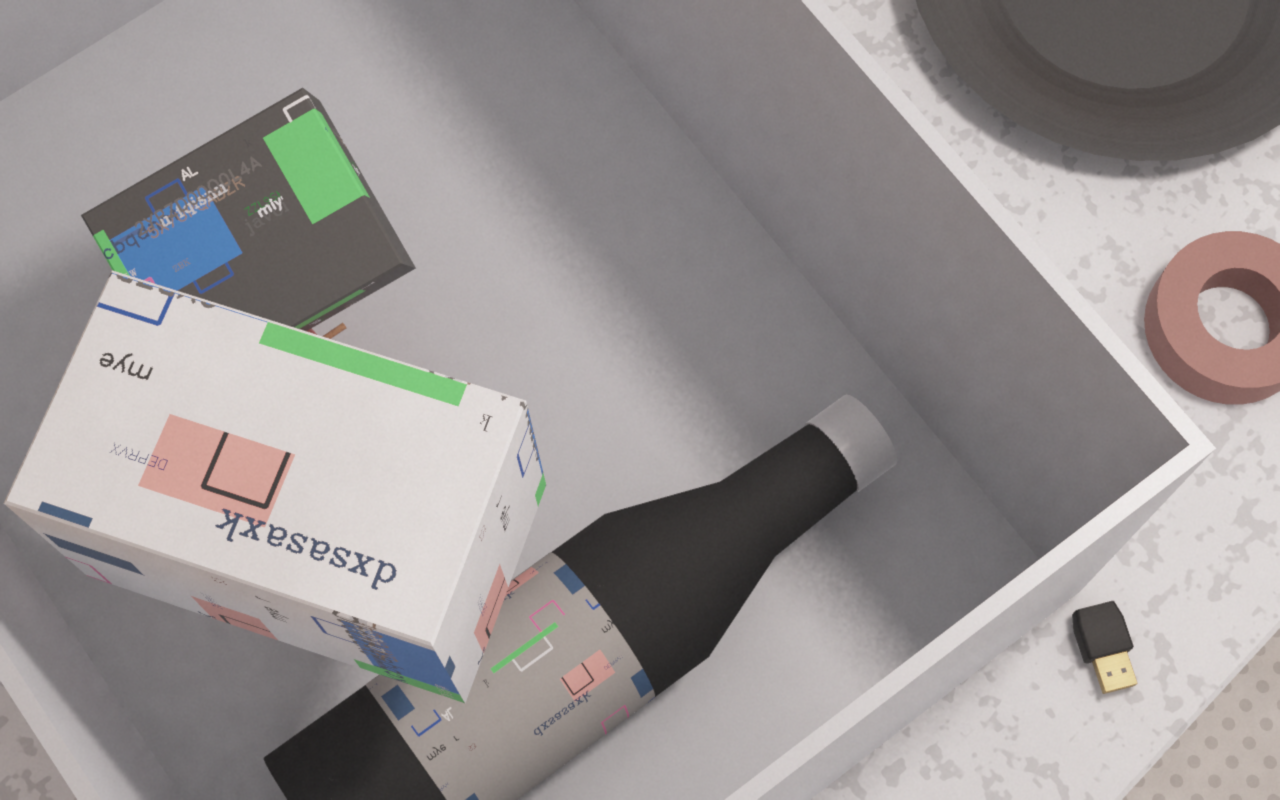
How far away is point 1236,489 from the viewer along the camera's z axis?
0.712 meters

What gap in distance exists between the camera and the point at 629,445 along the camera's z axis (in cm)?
71.2

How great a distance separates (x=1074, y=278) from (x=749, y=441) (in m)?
0.140

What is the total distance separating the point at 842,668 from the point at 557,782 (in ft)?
0.350

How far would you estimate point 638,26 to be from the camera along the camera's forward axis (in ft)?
2.375

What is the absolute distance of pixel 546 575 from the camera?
2.109 ft

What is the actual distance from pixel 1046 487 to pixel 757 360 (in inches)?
4.91

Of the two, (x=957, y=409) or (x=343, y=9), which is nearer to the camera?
(x=957, y=409)

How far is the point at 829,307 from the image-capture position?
73.0cm

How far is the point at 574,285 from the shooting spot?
0.733m

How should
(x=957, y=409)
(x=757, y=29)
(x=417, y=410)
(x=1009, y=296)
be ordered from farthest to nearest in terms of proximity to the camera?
(x=957, y=409)
(x=757, y=29)
(x=1009, y=296)
(x=417, y=410)

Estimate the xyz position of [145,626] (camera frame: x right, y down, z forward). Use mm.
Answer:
(-174, 80, 690)

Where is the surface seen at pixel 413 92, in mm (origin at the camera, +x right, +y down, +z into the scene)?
(-88, -119, 758)

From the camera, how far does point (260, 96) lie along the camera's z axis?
757 millimetres

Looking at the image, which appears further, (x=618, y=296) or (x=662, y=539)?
(x=618, y=296)

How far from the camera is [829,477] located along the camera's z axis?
26.16 inches

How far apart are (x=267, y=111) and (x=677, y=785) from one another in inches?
10.41
